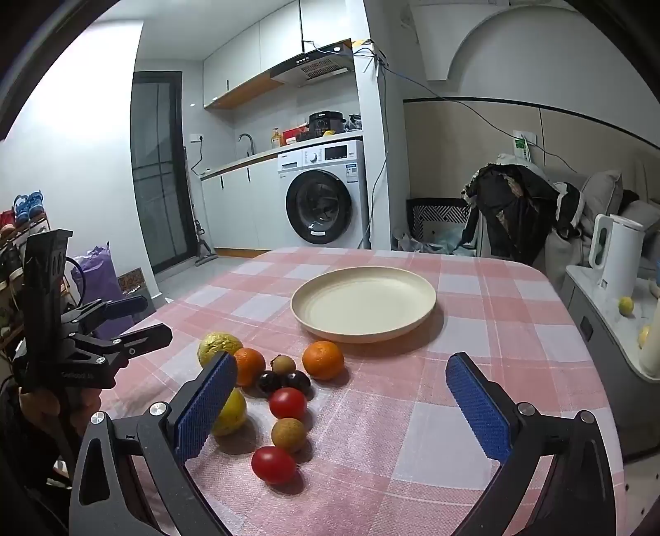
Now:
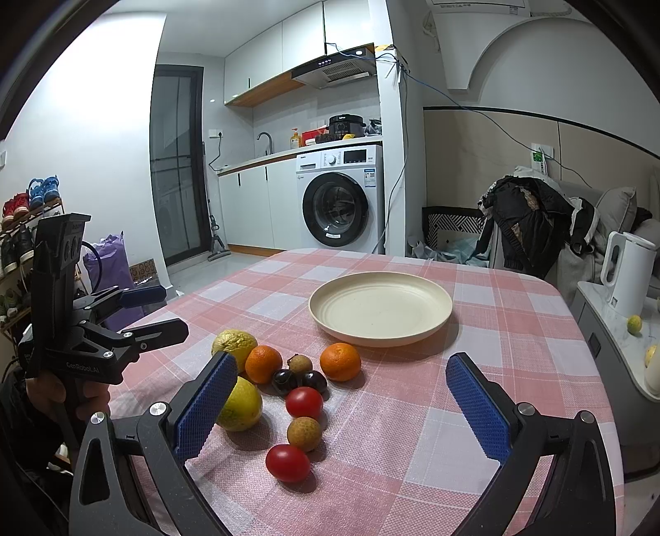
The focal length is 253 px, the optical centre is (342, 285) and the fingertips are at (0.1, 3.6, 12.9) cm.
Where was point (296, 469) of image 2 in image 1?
[282, 471]
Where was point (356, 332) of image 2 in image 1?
[339, 330]
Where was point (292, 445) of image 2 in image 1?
[277, 447]
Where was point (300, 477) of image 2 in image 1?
[286, 479]
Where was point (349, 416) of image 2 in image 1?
[334, 415]
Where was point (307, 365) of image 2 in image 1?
[289, 365]
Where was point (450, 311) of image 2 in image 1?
[434, 302]
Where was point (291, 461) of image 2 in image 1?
[277, 463]
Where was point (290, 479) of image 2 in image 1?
[276, 481]
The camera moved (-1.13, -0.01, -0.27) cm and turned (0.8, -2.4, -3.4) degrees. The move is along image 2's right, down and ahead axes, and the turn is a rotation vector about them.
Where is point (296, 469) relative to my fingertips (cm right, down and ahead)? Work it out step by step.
In image 1: (282, 471)
Lens distortion: too large to triangulate
Estimated depth ≈ 12.8 cm
Right of the camera ≈ -2.9 cm
Down from the camera ≈ 11.7 cm
Offset = (right, down, depth) - fingertips = (-2.9, 11.7, 12.8) - (0.1, 3.6, 12.9) = (-3.0, 8.1, -0.1) cm
Between the fingers? no
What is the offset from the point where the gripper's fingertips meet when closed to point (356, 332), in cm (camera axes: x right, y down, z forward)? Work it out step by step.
In image 1: (339, 330)
Lens distortion: small
Without the rotation = (339, 330) rotated by (-0.8, 2.4, 3.4) degrees = (347, 334)
Shift in x = 347 - 356 = -9 px, too small to triangulate
Estimated depth ≈ 30.6 cm
Right of the camera ≈ 1.8 cm
Down from the camera ≈ 5.8 cm
Offset = (right, down, depth) - fingertips = (1.8, 5.8, 30.6) - (0.1, 3.6, 12.9) = (1.7, 2.2, 17.7) cm
Between the fingers? no
